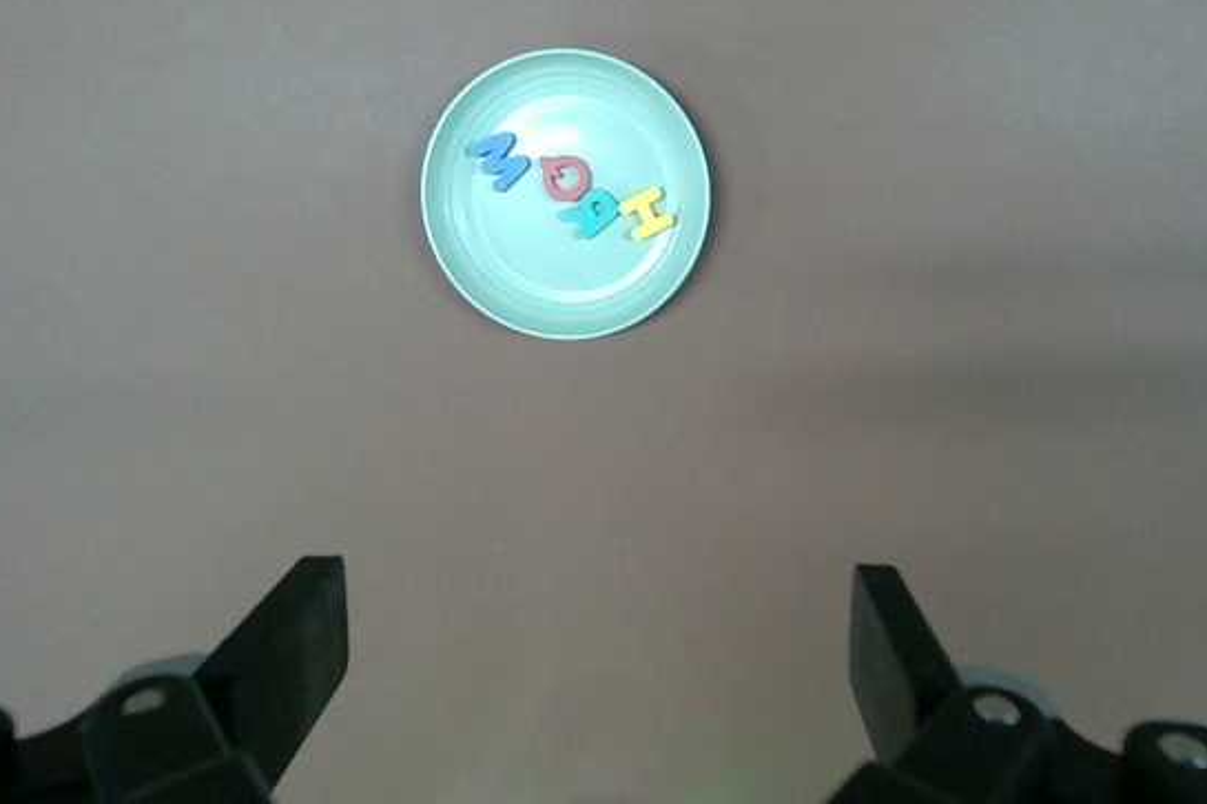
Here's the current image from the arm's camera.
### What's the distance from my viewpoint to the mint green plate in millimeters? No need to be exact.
618

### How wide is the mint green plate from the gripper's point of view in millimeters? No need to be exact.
199

